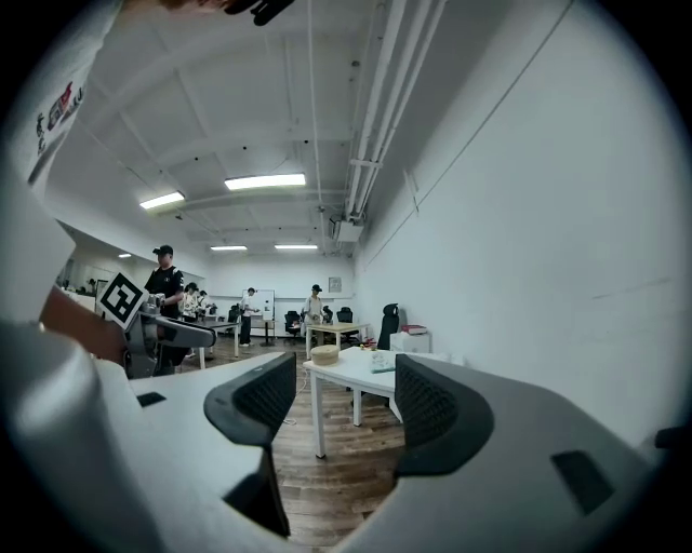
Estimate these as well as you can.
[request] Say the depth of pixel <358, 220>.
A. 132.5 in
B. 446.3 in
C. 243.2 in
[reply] A
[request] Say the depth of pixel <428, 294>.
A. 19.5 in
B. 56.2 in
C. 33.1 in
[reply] B
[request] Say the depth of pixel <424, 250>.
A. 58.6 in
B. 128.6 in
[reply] A
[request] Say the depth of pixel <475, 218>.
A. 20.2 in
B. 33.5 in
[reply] B
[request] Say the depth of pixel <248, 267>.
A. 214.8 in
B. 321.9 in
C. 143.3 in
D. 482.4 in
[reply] A
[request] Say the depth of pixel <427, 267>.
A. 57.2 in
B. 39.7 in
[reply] A
